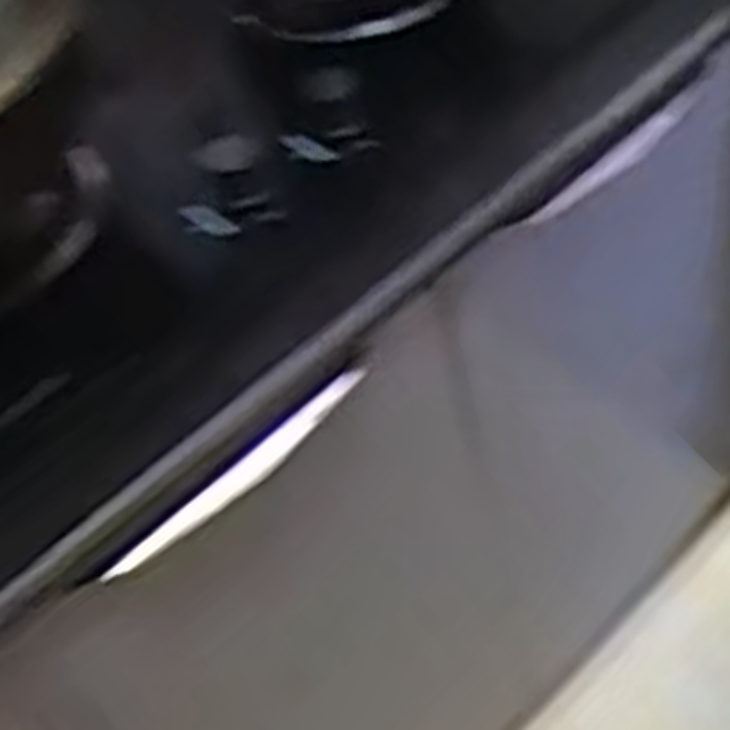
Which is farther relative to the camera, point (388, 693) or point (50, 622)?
point (388, 693)

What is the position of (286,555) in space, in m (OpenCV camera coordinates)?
(-0.068, 0.169, 1.211)

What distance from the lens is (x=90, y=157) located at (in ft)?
3.478

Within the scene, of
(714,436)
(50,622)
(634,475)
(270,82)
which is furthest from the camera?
(714,436)

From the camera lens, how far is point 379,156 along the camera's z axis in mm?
944

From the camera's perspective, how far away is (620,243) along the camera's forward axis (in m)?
1.143

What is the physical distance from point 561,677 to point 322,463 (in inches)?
18.08

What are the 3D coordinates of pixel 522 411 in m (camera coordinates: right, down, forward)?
(0.144, 0.043, 1.215)

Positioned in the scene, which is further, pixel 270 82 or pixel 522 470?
pixel 522 470

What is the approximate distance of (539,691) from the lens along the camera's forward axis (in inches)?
56.64

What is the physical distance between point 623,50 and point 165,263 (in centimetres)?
36.6

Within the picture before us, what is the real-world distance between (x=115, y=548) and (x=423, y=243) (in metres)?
0.274

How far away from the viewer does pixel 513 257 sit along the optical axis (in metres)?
1.074

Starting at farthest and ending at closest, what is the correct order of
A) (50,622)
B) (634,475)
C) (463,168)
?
1. (634,475)
2. (50,622)
3. (463,168)

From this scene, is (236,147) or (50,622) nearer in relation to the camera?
(236,147)

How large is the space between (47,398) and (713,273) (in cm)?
65.5

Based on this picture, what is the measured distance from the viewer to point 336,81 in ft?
3.272

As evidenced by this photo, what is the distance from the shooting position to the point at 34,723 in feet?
4.040

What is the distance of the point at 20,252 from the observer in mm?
943

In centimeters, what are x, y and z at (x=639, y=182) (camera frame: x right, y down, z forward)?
(23.4, -15.5, 110.3)

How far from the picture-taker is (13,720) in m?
1.221

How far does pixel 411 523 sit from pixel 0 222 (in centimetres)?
50.9

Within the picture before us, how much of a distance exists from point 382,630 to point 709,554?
0.432 meters
